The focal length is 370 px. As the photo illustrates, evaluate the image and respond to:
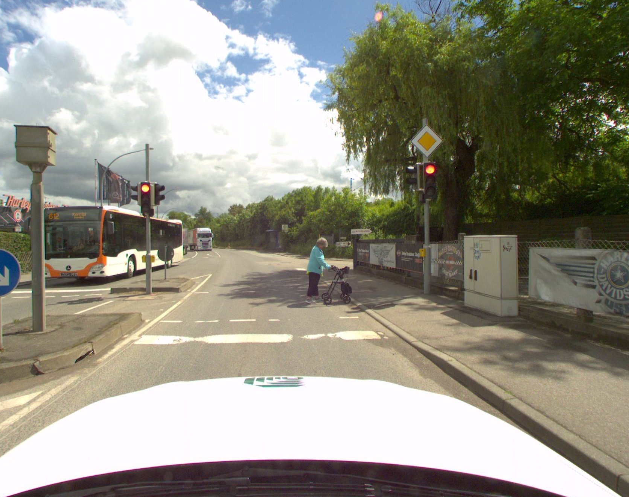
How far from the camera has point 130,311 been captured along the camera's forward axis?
750 centimetres

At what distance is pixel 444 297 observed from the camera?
874 cm

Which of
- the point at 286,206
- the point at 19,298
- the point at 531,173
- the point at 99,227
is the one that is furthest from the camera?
the point at 286,206

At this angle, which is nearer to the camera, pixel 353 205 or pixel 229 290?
pixel 229 290

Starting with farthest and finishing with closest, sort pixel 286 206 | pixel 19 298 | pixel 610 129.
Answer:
pixel 286 206
pixel 610 129
pixel 19 298

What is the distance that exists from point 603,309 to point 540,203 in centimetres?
1834

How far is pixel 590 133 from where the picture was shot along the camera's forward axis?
60.4 feet

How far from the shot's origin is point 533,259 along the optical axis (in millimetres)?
6413

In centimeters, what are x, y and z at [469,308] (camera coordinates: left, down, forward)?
(-282, 110, 729)

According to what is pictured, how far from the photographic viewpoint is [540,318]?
622 centimetres

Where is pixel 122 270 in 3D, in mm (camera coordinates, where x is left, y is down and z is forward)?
(7929, 894, 14149)

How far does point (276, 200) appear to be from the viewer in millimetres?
56625

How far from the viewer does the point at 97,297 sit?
31.0ft

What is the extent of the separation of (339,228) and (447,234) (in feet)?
55.6

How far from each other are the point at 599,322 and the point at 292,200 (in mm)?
44803

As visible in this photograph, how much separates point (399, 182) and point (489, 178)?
421cm

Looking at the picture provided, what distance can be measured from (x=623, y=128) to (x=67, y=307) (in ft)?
76.4

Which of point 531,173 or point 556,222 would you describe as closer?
point 531,173

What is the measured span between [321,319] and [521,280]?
11.3ft

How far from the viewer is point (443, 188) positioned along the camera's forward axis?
18481 mm

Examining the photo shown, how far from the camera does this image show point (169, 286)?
1036 cm

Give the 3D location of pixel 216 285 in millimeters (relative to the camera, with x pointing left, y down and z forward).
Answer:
(3389, 1241, 12128)

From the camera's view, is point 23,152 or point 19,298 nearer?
point 23,152
